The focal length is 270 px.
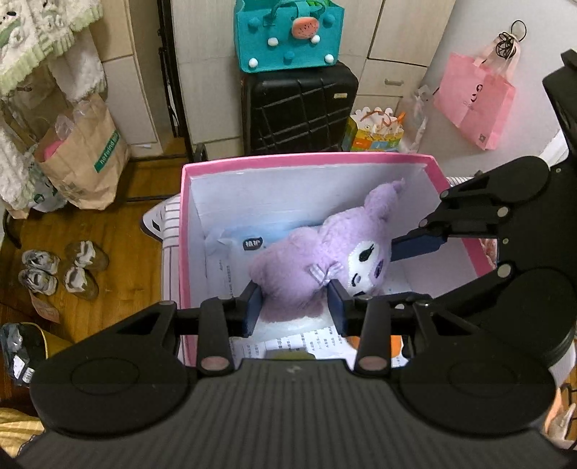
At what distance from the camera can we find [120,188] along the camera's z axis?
3.456ft

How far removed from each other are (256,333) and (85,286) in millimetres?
941

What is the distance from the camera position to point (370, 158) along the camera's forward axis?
7.96 inches

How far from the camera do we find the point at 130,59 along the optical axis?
28.45 inches

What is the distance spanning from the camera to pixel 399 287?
0.259 metres

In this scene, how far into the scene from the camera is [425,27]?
30.68 inches

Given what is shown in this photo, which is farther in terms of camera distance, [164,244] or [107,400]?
[164,244]

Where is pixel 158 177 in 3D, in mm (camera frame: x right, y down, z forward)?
(-603, -206, 1111)

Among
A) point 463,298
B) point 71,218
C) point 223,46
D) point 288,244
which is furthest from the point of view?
point 71,218

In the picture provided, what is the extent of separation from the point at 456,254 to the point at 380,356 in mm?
174

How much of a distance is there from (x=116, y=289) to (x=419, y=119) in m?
1.451

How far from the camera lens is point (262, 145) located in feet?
2.818

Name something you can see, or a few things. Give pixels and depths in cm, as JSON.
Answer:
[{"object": "pale blue packet", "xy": [245, 238], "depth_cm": 24.1}, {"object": "pink shopping bag", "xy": [472, 97], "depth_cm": 72.7}, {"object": "black suitcase", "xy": [299, 108], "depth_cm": 77.3}, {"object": "teal felt bag", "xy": [289, 40], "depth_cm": 61.2}, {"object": "pink box", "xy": [182, 231], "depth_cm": 14.6}, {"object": "purple plush toy", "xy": [317, 260], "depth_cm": 16.0}]

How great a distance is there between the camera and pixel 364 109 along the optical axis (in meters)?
1.133

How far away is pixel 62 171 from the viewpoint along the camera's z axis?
1.989 ft

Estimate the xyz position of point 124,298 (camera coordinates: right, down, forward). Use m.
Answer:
(-0.614, 0.282, 0.830)

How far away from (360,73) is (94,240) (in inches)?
51.59
